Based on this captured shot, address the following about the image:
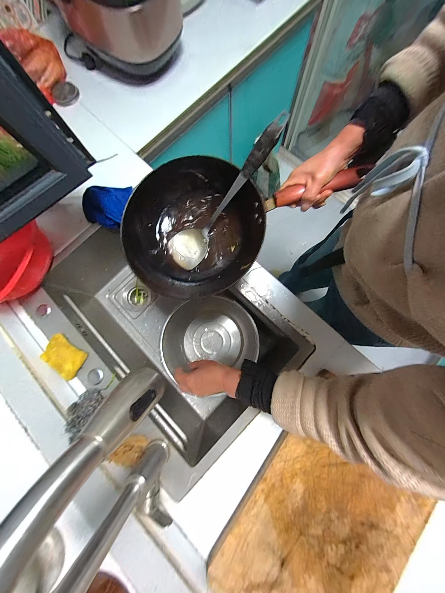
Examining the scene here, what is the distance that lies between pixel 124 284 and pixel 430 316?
2.582 ft

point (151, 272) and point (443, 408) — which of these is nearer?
point (443, 408)

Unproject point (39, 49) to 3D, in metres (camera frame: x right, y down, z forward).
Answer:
(-0.561, -0.760, 0.590)

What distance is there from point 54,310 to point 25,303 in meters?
0.082

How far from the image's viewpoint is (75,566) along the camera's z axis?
0.695 feet

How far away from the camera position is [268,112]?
39.84 inches

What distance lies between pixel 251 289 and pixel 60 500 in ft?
1.408

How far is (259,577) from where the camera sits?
0.352m

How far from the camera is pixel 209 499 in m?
0.445

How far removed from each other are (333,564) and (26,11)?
5.313 feet

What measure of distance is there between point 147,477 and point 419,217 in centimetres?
53.5

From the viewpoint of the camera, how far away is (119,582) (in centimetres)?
29.2

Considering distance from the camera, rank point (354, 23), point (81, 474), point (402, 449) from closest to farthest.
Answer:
point (81, 474) → point (402, 449) → point (354, 23)

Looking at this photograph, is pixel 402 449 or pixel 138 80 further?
pixel 138 80

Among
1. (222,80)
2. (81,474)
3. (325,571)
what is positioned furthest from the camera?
(222,80)

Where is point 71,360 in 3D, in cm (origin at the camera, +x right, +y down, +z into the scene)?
(-36.0, 15.2, 45.9)

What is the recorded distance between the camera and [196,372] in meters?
0.390

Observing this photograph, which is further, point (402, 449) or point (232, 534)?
point (232, 534)

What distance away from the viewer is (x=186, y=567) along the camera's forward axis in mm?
360

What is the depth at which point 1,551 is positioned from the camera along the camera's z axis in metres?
0.104

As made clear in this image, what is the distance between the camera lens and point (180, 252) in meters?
0.481

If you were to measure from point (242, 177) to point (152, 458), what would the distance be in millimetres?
582

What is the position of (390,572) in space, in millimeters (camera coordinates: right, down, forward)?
(299, 493, 343)
